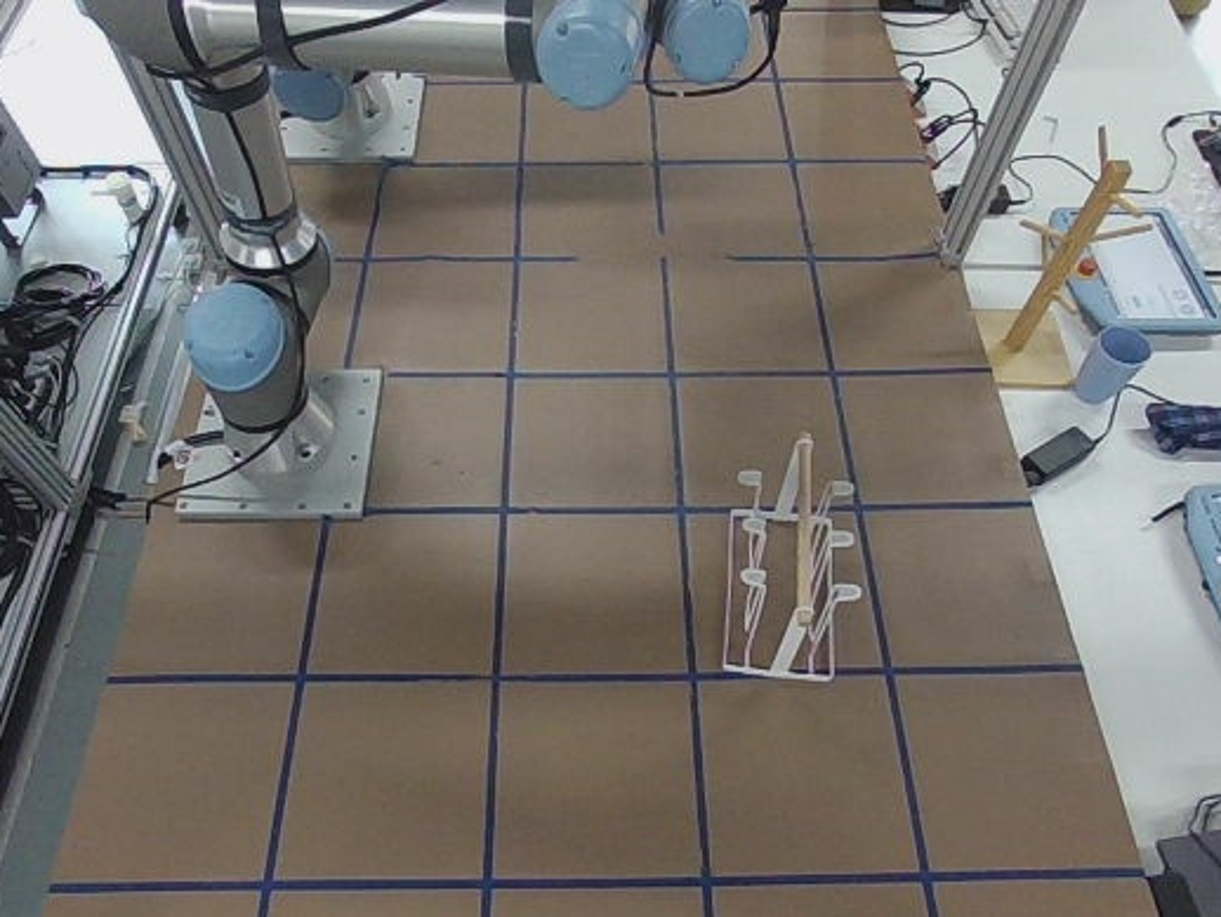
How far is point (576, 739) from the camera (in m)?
1.028
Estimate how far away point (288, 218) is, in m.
1.035
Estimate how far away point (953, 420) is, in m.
1.253
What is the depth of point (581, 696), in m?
1.051
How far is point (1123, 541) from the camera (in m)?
1.239
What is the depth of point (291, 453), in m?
1.170
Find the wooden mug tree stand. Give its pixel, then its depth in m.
(1033, 340), 1.397 m
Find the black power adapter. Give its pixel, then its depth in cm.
(1073, 444), 130.1 cm
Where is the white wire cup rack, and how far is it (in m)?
(776, 602), 1.105 m
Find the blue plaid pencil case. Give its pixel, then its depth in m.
(1177, 427), 1.302 m
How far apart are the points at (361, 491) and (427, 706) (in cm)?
32.4
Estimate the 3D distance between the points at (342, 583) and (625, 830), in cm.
47.6
